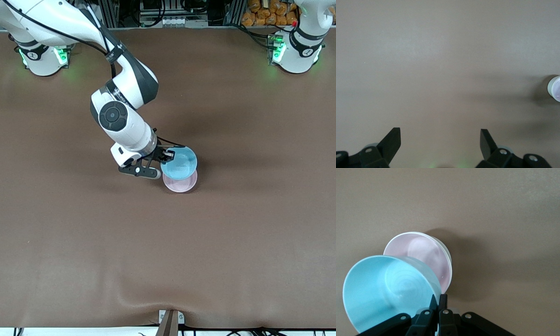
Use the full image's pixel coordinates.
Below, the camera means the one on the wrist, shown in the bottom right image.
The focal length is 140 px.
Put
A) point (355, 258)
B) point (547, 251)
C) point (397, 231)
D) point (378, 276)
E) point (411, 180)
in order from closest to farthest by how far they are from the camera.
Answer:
1. point (378, 276)
2. point (547, 251)
3. point (411, 180)
4. point (397, 231)
5. point (355, 258)

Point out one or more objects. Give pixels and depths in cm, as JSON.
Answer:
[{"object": "white bowl", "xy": [445, 250], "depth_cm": 22.8}]

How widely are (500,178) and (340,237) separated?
1.116 ft

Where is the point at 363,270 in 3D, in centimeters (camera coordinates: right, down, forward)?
(-10.6, 2.2, 16.7)

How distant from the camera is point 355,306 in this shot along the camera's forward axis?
16.9 centimetres

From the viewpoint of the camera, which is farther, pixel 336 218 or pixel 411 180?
pixel 336 218

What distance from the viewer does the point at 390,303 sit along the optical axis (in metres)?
0.197

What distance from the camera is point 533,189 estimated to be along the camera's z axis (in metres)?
0.193

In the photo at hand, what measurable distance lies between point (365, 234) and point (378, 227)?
0.114 feet

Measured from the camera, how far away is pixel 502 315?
0.825 feet

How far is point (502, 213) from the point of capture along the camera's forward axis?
211 millimetres

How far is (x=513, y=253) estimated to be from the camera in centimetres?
22.1

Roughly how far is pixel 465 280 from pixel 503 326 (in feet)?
0.380

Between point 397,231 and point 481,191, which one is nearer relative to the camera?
point 481,191

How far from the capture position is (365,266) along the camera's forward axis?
0.165m

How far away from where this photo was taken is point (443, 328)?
0.294 ft

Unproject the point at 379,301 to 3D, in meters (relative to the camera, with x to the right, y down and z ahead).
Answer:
(-0.099, 0.070, 0.190)

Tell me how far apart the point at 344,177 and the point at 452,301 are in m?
0.320
